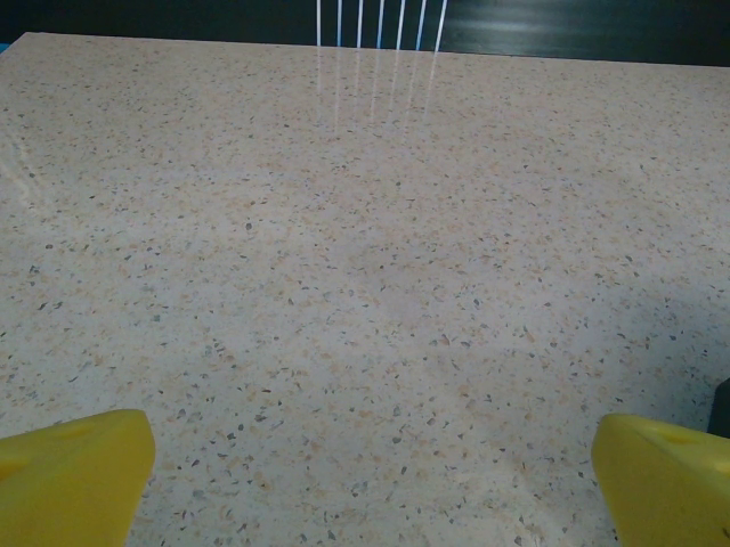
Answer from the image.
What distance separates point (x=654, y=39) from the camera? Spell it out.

Forty-two centimetres

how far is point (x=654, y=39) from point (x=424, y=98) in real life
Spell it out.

Twenty-six centimetres

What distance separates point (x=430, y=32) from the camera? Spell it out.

Forty-one centimetres

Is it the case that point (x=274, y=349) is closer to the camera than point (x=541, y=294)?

Yes

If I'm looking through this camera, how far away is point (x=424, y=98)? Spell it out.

Thirty-five centimetres

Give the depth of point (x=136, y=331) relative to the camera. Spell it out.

Nineteen centimetres

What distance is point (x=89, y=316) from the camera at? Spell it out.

Twenty centimetres

